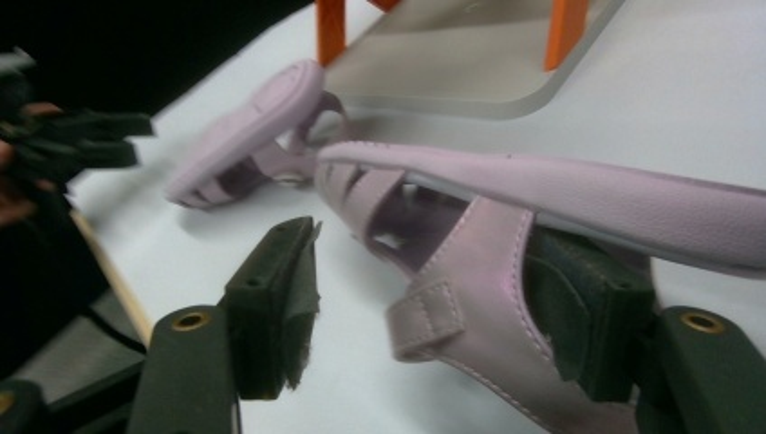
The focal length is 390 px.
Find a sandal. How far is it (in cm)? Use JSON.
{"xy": [237, 158], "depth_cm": 25.4}
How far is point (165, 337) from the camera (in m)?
0.062
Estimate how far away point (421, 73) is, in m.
0.298
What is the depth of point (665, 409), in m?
0.064
